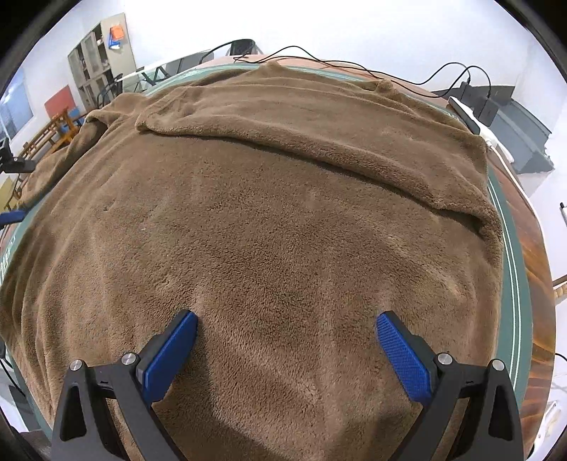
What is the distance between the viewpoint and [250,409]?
85 millimetres

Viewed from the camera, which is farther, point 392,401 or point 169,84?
point 169,84

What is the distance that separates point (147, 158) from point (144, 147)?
0.097 ft

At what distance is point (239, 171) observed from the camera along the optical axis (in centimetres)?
16.5

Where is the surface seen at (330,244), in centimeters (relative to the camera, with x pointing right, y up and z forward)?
(2.7, 0.3, 13.3)

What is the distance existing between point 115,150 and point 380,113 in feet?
1.12

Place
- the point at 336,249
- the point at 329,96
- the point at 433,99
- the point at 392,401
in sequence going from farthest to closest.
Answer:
1. the point at 433,99
2. the point at 329,96
3. the point at 336,249
4. the point at 392,401

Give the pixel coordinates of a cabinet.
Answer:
[99, 60]

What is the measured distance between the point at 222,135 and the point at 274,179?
83mm

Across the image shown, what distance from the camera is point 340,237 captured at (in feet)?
0.45

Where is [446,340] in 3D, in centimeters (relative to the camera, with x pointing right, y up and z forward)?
(9.9, -5.7, 10.0)

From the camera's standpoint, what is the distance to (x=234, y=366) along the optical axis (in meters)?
0.10

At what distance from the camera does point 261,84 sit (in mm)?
266

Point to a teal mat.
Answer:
(510,284)

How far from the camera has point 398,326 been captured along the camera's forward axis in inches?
3.49

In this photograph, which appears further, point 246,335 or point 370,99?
point 370,99

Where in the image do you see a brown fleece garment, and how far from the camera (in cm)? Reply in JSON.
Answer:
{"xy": [269, 220], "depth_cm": 14.2}

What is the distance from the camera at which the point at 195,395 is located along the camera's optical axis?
0.283 ft

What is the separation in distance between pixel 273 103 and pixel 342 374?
0.863 ft

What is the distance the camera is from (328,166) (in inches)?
6.70

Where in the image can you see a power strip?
(468,117)
